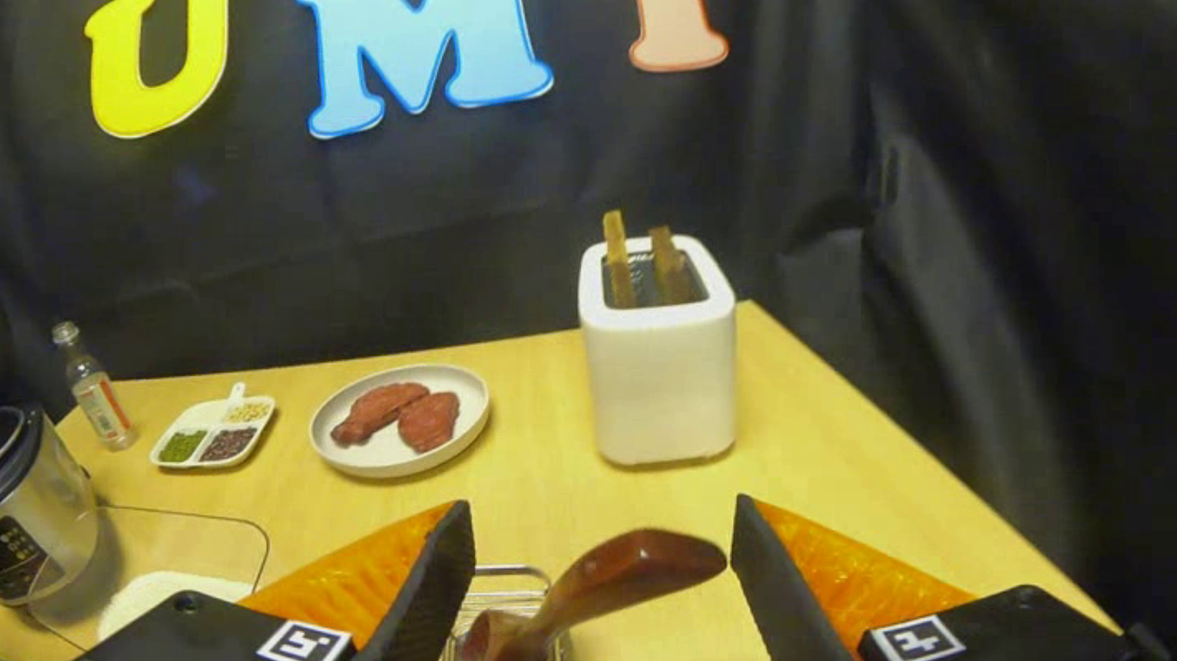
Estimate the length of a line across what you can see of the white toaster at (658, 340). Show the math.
Physical size ~ 10.7 cm
Opposite edges: (585, 340), (735, 340)
Size in the image = 735 - 585 = 150 px
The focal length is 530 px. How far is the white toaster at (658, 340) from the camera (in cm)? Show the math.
Distance = focal length * physical size / size in the image = 530 * 10.7 / 150 = 37.8 cm
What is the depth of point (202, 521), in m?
0.362
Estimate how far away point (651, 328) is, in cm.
35.6
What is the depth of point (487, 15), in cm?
65.8
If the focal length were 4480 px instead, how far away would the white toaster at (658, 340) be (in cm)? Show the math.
Distance = focal length * physical size / size in the image = 4480 * 10.7 / 150 = 319.6 cm
